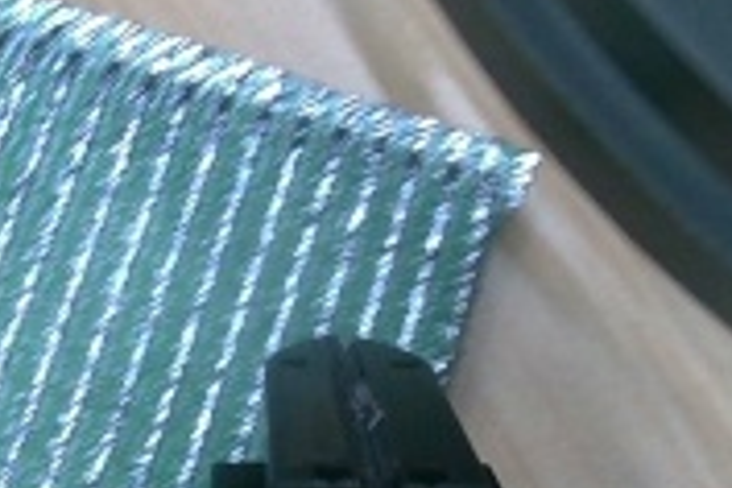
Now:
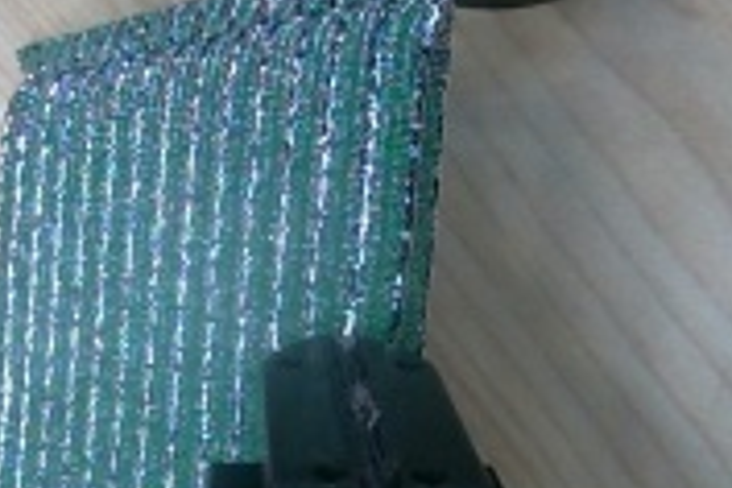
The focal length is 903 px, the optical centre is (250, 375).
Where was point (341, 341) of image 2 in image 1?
moved
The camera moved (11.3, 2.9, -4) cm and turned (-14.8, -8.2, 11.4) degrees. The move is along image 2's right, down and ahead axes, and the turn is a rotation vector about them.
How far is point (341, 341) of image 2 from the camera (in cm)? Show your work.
Same point in image 1: it moved, so can't triangulate
Depth by eye ≈ 12.0 cm
